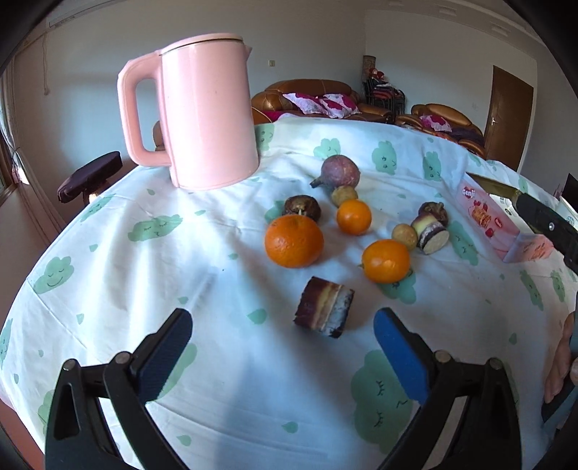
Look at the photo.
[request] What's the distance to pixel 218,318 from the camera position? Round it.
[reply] It's about 15 cm away.
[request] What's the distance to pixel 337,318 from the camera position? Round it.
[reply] It's about 12 cm away.
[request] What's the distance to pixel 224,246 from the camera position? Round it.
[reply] It's about 20 cm away.
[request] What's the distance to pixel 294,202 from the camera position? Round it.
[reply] It's about 22 cm away.
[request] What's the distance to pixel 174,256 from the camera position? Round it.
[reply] It's about 19 cm away.
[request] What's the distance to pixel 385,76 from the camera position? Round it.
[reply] It's about 303 cm away.
